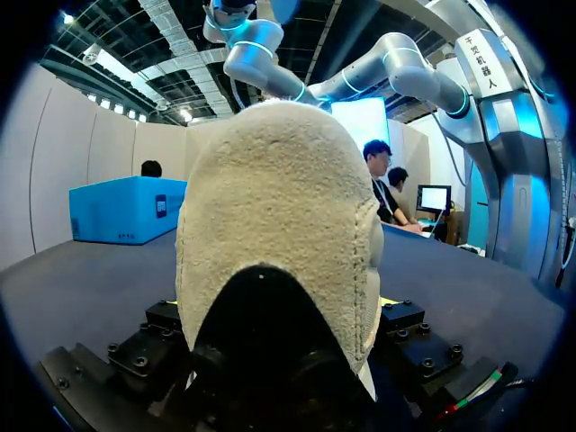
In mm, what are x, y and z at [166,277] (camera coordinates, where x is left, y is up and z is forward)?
(147, -70, 191)

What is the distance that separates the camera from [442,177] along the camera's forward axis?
2087 millimetres

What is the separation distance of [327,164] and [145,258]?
0.31 metres

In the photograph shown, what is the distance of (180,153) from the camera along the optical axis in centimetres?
235.5

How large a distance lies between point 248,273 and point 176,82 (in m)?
6.44

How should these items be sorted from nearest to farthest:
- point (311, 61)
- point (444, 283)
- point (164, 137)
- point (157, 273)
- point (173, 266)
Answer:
point (444, 283), point (157, 273), point (173, 266), point (164, 137), point (311, 61)

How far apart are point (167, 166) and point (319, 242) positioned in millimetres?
2842

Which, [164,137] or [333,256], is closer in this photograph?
[333,256]

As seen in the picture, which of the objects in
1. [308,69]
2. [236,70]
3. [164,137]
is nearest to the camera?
[236,70]

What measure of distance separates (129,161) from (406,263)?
2680mm

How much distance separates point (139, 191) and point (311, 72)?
5.64 metres

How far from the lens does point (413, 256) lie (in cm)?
25.9

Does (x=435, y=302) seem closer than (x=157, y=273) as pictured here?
Yes

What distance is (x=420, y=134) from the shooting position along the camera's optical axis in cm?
218.0

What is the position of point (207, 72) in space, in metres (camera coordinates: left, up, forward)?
(2.045, 3.840, 3.508)

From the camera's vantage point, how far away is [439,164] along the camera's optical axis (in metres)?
2.12

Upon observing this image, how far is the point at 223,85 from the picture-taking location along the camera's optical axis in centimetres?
455.0

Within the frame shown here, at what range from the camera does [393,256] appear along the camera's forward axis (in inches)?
10.59

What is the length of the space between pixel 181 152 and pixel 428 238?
2.94 meters

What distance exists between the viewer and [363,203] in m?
0.05

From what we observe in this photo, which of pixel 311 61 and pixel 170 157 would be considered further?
pixel 311 61

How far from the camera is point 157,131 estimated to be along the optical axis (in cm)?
196.7

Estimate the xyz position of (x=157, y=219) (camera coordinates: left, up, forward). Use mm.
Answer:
(306, 3, 376)
